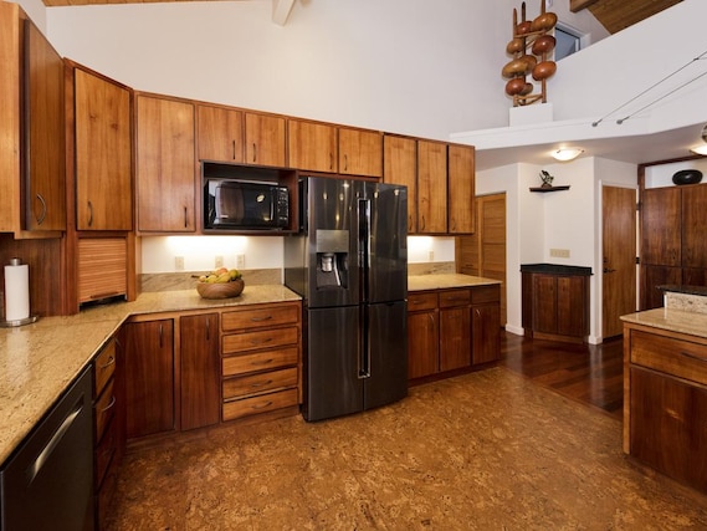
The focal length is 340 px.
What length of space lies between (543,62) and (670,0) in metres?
2.29

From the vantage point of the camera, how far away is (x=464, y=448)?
2.27m

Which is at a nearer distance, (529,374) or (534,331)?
(529,374)

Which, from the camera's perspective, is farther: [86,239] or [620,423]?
[620,423]

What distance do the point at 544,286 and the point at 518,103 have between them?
2451 millimetres

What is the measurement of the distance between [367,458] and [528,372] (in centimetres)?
222

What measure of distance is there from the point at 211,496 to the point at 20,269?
162 centimetres

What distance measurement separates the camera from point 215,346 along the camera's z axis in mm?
2358

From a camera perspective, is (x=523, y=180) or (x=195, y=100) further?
(x=523, y=180)

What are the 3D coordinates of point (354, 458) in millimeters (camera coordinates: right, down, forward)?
(9, 1227, 2172)

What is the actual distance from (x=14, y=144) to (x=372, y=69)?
314cm

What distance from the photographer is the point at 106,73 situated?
2.56 m

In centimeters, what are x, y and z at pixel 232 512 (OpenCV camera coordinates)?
(-61, 126, 174)

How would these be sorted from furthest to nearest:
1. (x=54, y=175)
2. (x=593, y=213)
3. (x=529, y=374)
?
(x=593, y=213), (x=529, y=374), (x=54, y=175)

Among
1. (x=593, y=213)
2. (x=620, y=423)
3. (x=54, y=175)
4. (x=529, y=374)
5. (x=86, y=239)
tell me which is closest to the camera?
(x=54, y=175)

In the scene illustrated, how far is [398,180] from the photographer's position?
339cm

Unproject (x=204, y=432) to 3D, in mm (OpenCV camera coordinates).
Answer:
(-1059, 1185, 2428)

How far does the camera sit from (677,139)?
374 centimetres

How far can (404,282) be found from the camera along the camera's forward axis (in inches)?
113

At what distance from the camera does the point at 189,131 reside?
2536 mm

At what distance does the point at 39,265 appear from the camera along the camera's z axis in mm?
1994

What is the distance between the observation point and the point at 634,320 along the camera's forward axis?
2.00 m

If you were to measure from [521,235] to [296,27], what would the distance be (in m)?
3.69
